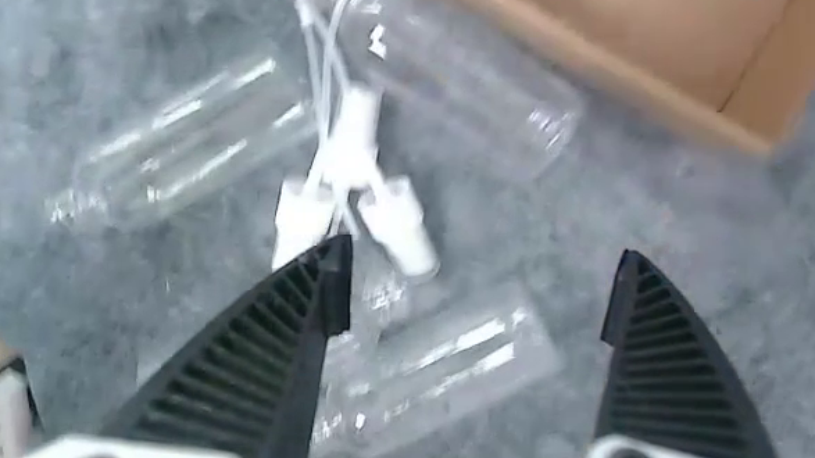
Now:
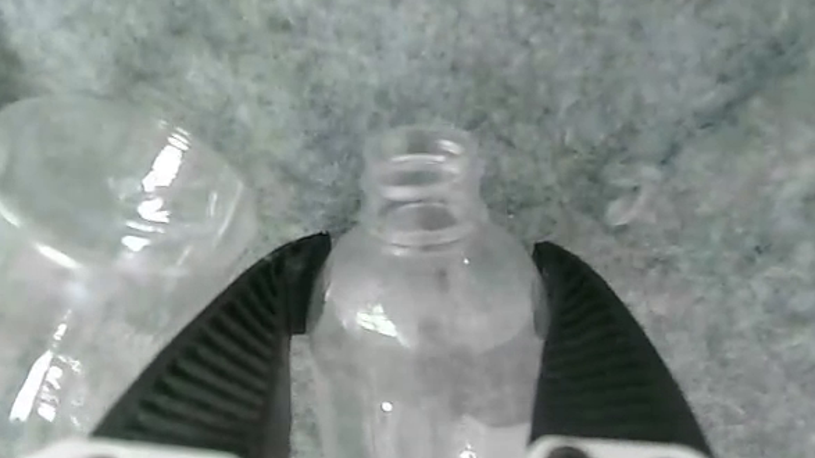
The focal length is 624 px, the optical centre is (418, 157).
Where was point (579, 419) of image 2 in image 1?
on the gripper
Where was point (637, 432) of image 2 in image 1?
on the gripper
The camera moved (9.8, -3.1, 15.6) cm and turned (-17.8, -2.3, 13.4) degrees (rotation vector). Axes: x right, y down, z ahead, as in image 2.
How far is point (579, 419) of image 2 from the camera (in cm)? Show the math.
In image 1: it moves with the camera, so can't triangulate
Estimated depth ≈ 8.6 cm
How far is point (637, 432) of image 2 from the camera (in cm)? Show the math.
In image 1: it moves with the camera, so can't triangulate
Estimated depth ≈ 8.2 cm
